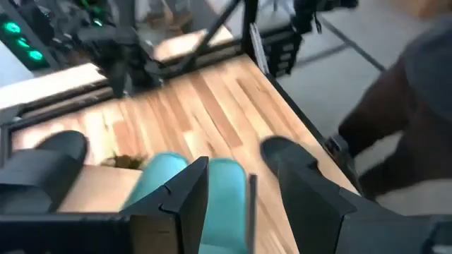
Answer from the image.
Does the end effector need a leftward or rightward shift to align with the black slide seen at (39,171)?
Left

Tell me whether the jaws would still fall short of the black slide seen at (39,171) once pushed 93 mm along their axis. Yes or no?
Yes

